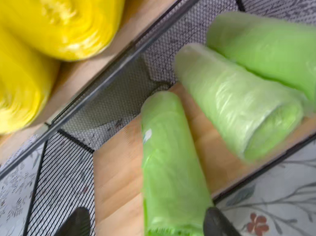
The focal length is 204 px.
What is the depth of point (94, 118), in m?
0.338
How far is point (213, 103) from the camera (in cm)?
18.1
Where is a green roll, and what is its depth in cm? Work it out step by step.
Pixel: (172, 172)
Endpoints: (142, 175), (203, 173)
Size in pixels = √((203 − 142)² + (175 − 173)²) = 61 px
Real size ≈ 4.9 cm
Depth = focal length × real size / size in pixels = 204 × 4.9 / 61 = 16.4 cm
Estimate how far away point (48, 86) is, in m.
0.092
